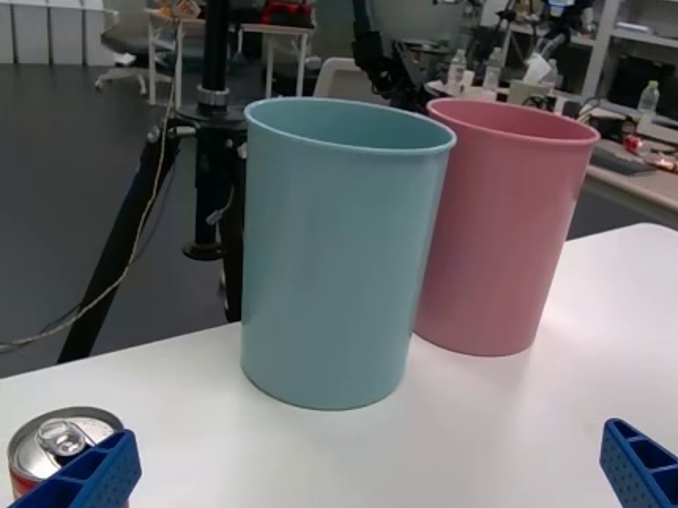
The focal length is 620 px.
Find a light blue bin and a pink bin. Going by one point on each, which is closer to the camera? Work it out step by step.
Light blue bin: at (338, 224), depth ≈ 43.2 cm
Pink bin: at (508, 196), depth ≈ 53.9 cm
Compare the depths: 43.2 < 53.9
Closer to the camera: light blue bin
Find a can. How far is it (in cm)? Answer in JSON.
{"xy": [40, 448], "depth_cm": 29.3}
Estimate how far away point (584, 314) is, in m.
0.732
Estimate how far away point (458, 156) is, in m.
0.544
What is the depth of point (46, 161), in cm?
333.8
